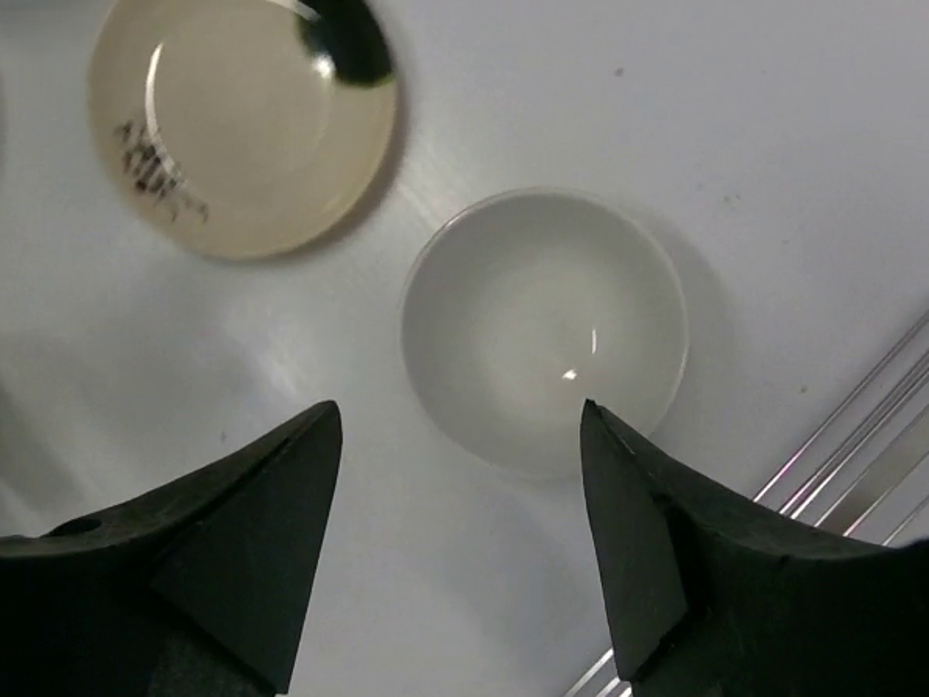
1. If someone accidentally deleted half the image and the cream plate at (243,94) survived, which half went, right or left?
[A] right
[B] left
A
2. Which side edge of the frame is the cream plate at (243,94) farthest from: left or right?
[A] left
[B] right
B
